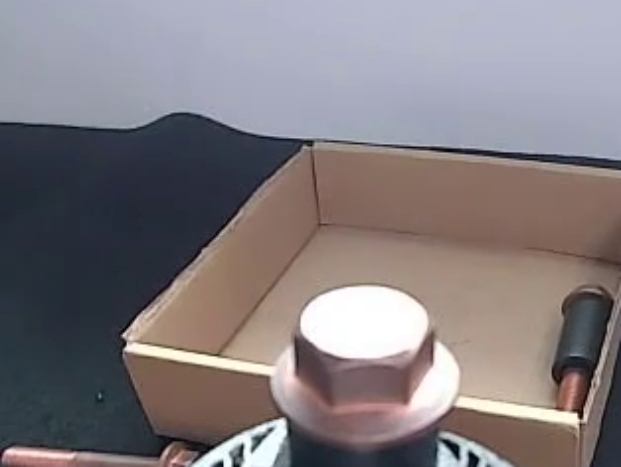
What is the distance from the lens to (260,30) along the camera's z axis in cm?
51.8

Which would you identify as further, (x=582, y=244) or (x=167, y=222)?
(x=167, y=222)

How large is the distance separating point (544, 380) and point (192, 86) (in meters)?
0.313

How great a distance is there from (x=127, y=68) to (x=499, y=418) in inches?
15.15

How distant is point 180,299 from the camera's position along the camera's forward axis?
1.123 ft

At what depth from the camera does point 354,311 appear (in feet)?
0.357

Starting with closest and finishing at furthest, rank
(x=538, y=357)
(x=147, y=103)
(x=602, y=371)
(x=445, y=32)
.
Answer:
(x=602, y=371) → (x=538, y=357) → (x=445, y=32) → (x=147, y=103)

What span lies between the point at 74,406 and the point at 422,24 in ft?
0.863

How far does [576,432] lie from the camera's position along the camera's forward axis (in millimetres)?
248

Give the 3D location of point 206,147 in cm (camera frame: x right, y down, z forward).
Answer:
(-6.1, -5.1, 55.2)

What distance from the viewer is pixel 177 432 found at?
31.7 cm

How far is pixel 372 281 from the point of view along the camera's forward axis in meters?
0.399

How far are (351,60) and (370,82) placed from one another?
0.052ft

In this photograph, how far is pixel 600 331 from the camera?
320 millimetres

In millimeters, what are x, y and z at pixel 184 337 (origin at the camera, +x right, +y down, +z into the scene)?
(-48, 40, 346)

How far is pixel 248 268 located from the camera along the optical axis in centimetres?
38.7

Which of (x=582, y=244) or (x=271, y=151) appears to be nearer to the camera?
(x=582, y=244)
